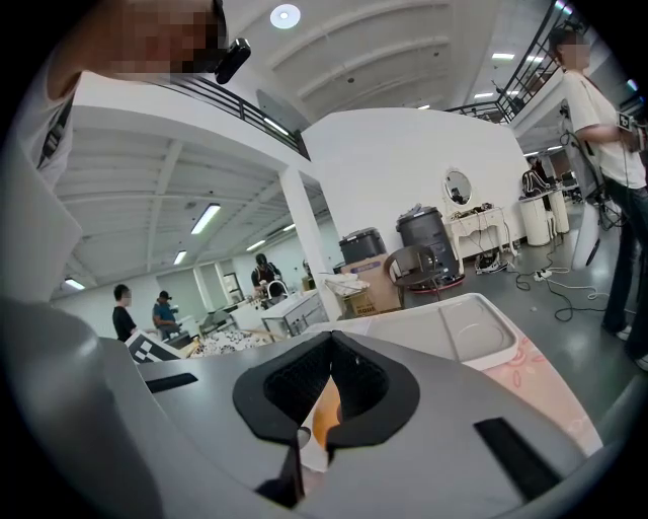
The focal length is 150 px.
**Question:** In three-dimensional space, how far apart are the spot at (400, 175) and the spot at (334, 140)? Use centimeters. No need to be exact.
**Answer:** 142

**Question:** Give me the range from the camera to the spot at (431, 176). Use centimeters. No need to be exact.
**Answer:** 202

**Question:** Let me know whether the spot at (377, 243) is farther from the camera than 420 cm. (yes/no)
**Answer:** No.

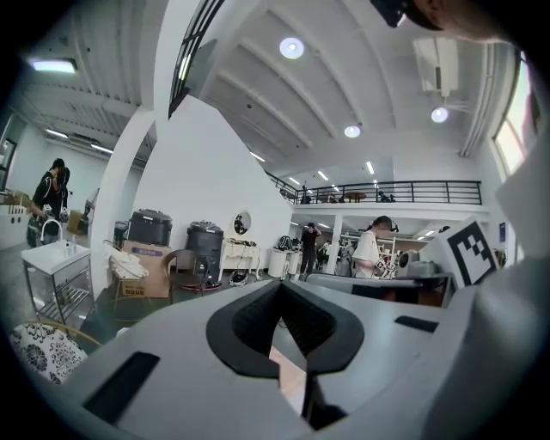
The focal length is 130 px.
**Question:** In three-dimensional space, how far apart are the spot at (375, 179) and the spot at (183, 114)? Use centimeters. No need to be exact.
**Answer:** 941

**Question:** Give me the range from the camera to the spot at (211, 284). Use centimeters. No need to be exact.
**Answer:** 186

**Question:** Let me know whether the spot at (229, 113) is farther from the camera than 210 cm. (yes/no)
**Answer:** Yes.

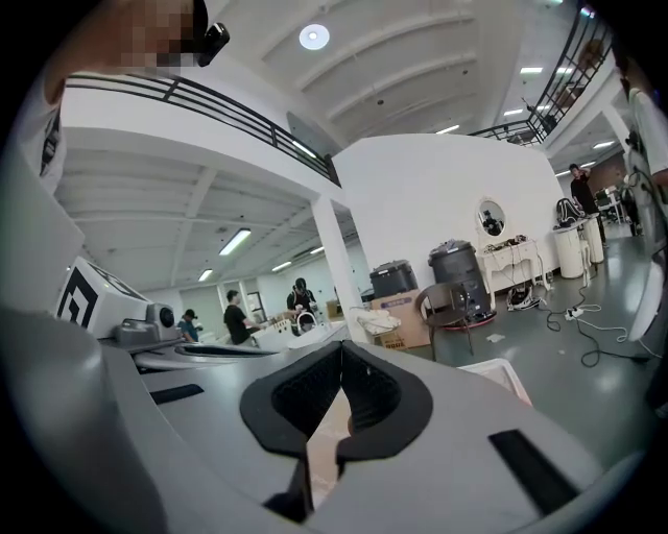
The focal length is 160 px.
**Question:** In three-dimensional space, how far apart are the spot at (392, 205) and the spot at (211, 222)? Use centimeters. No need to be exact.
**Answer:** 290

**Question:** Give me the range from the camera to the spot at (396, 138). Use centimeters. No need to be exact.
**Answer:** 237

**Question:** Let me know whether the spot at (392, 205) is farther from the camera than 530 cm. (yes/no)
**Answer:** No.

